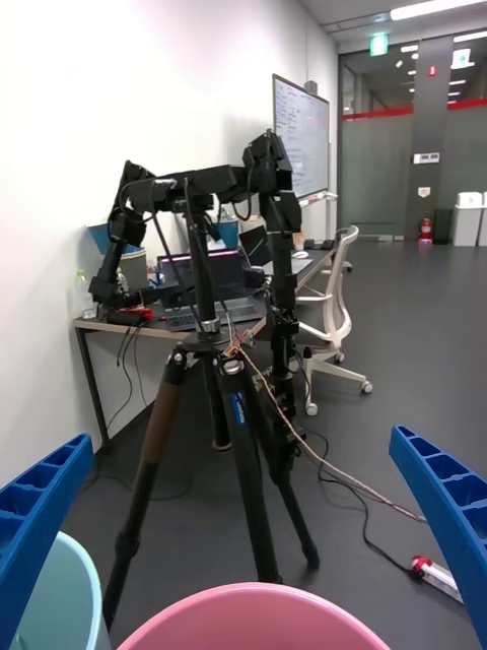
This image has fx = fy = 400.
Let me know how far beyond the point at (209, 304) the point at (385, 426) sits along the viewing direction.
1.32 m
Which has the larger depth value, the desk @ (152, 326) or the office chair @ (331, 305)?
the office chair
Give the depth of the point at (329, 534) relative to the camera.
1.46 m
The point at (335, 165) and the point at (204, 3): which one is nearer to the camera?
the point at (204, 3)
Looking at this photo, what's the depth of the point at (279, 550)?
1.40 m
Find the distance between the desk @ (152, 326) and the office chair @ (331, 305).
0.92 m
